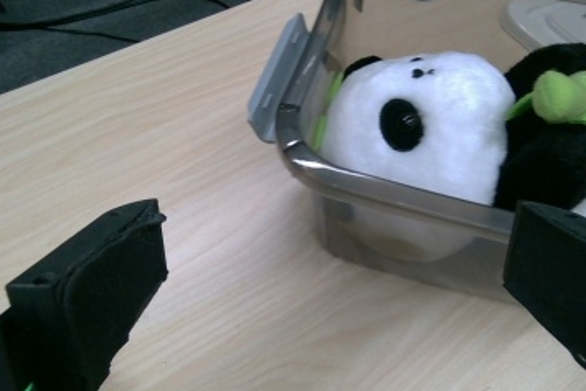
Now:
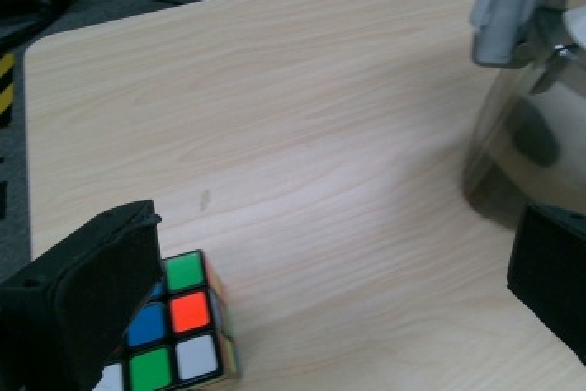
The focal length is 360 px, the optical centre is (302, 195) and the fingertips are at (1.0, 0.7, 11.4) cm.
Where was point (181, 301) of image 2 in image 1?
out of view
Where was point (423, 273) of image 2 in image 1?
[279, 320]
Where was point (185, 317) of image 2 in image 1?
out of view
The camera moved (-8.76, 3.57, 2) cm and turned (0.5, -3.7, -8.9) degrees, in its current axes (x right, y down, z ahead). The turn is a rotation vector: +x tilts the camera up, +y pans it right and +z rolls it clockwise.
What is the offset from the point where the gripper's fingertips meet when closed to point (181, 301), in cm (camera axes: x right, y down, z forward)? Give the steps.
In image 1: out of view, so can't triangulate
Depth by eye ≈ 15.6 cm
Right of the camera = (x - centre x) * depth / focal length = (181 - 302) * 15.6 / 360 = -5.2 cm
Down from the camera = (y - centre y) * depth / focal length = (301 - 195) * 15.6 / 360 = 4.6 cm
From the fingertips = (right, down, depth) - fingertips = (-5.2, 4.6, 15.6) - (1.0, 0.7, 11.4) = (-6.2, 3.9, 4.2) cm
Between the fingers? no
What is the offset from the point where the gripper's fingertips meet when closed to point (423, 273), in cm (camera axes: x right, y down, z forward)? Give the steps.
In image 1: (279, 320)
Lens distortion: small
With the camera's turn undone = (279, 320) rotated by (-0.5, 3.7, 8.9) degrees = (283, 320)
Shift in x = 283 - 423 = -140 px
Pixels from centre = 283 - 302 = -19 px
Depth = (focal length * move right - pixels from centre * move ahead) / shift = (360 * (-8.76) - (-19) * 2) / (-140) = (-3153.6 - (-38)) / (-140) = -3115.6 / (-140) = 22.3 cm
Right of the camera = (x - centre x) * depth / focal length = (423 - 302) * 22.3 / 360 = 7.5 cm
Down from the camera = (y - centre y) * depth / focal length = (273 - 195) * 22.3 / 360 = 4.8 cm
From the fingertips = (right, down, depth) - fingertips = (7.5, 4.8, 22.3) - (1.0, 0.7, 11.4) = (6.5, 4.1, 10.9) cm
Between the fingers? no
